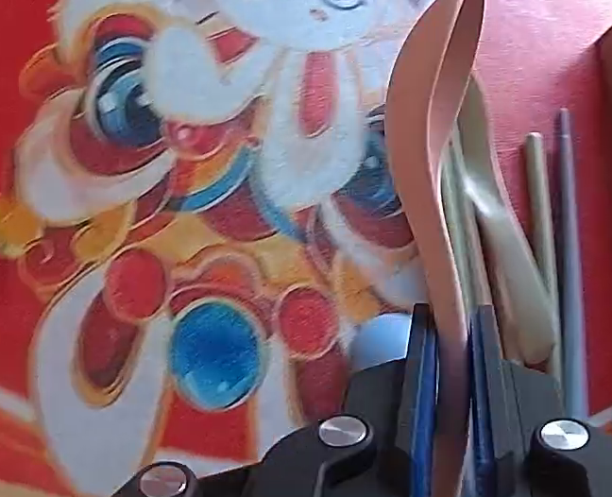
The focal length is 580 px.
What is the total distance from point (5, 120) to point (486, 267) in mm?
211

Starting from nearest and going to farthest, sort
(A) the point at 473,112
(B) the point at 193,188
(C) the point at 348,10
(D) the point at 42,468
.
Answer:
(D) the point at 42,468 < (B) the point at 193,188 < (A) the point at 473,112 < (C) the point at 348,10

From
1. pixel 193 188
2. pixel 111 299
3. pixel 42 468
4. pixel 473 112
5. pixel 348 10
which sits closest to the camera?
pixel 42 468

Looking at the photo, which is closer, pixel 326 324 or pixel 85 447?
pixel 85 447

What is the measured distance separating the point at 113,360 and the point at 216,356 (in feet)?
0.125

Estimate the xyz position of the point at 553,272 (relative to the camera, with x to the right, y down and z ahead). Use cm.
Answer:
(11.3, 1.3, 25.2)

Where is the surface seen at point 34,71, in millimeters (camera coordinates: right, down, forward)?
(-121, -69, 224)

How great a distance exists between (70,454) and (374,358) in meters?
0.118

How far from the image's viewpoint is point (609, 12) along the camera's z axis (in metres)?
0.349

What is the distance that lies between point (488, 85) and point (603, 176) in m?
0.084

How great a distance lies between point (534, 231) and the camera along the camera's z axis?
0.859 ft

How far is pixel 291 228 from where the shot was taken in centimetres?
23.4

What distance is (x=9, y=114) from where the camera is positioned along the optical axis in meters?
0.215

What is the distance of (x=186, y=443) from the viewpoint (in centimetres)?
19.6

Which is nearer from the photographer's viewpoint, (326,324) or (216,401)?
(216,401)

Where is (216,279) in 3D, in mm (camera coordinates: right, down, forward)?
(-34, 12, 219)

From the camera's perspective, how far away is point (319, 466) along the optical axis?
78mm

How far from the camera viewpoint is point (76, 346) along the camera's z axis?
19.7 cm

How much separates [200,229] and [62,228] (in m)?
0.055

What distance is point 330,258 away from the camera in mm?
234

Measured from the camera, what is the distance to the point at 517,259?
233 millimetres

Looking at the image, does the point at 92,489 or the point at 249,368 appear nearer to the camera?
the point at 92,489

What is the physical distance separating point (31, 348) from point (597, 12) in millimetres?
390
